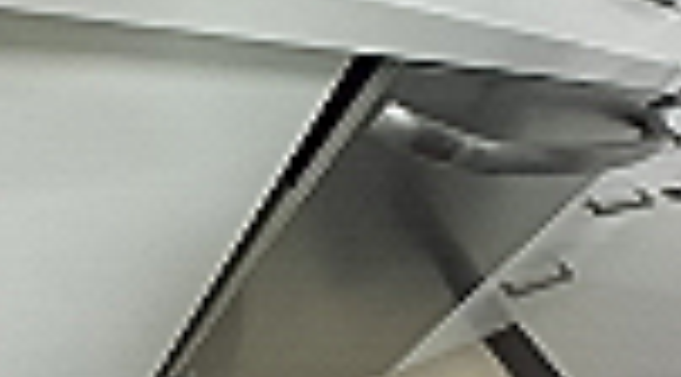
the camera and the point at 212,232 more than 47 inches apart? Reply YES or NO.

NO

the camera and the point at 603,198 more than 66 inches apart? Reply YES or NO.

NO

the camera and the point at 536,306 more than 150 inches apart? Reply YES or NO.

NO

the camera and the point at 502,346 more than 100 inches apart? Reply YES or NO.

NO

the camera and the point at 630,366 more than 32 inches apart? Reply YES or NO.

YES

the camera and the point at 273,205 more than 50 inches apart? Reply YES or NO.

NO

